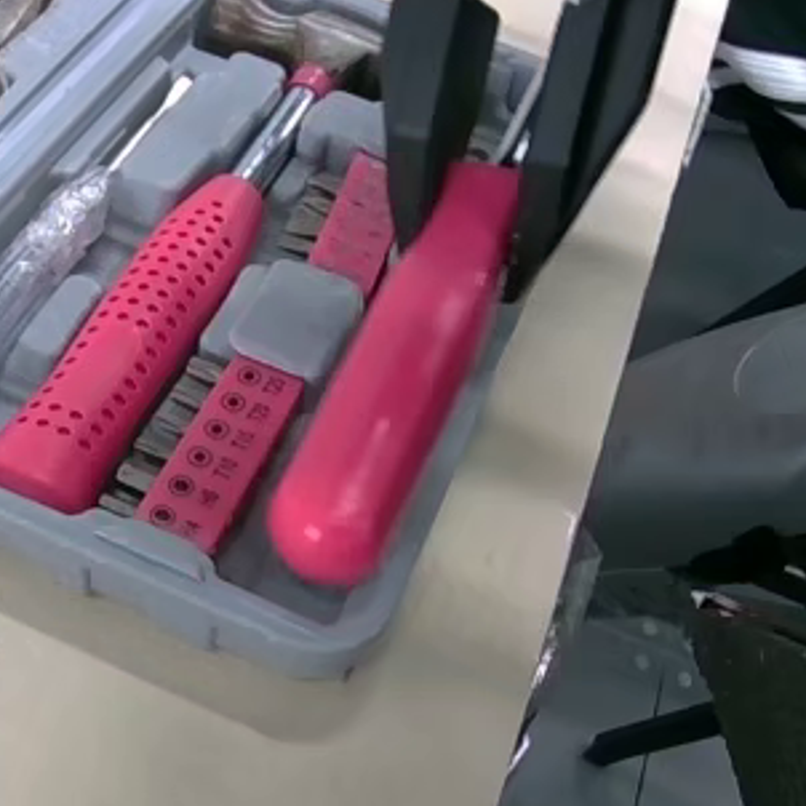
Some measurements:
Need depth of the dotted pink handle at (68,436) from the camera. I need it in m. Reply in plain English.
The range from the camera to the dotted pink handle at (68,436) is 0.198 metres.
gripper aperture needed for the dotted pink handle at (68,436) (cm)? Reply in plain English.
Width-wise, the dotted pink handle at (68,436) comes in at 2.1 centimetres.
